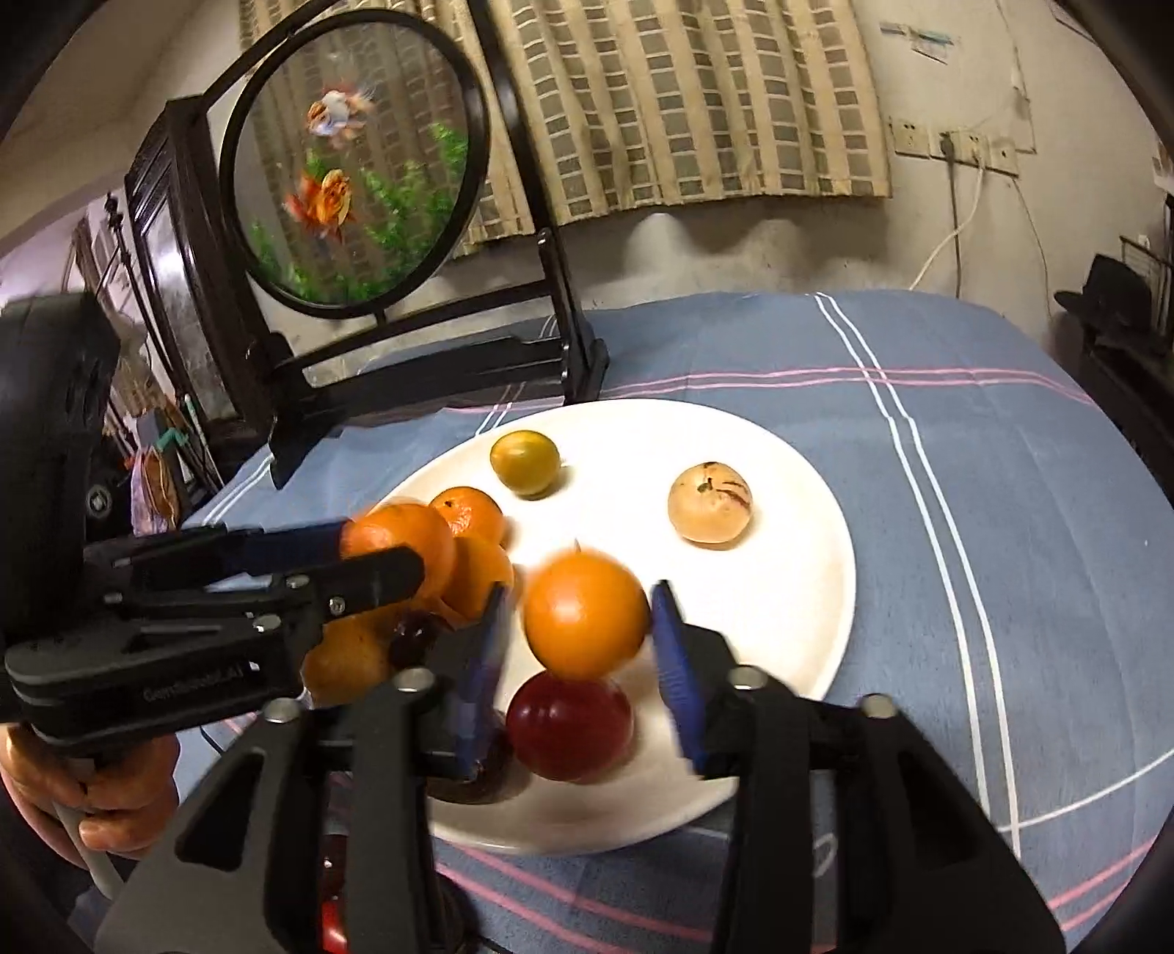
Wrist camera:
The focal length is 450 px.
[request] Horizontally in the photo, is the path from the white plate at (780, 594) to the yellow-green fruit at (523, 459) to the right or to the left?
[reply] left
[request] Given a maximum jaw aperture of 8 cm, is the yellow-green fruit at (523, 459) too wide to be grasped between the jaws?
[reply] no
[request] Destination is the white plate at (780, 594). Moving the yellow-green fruit at (523, 459) there: closer to the camera or farther from the camera?
[reply] closer
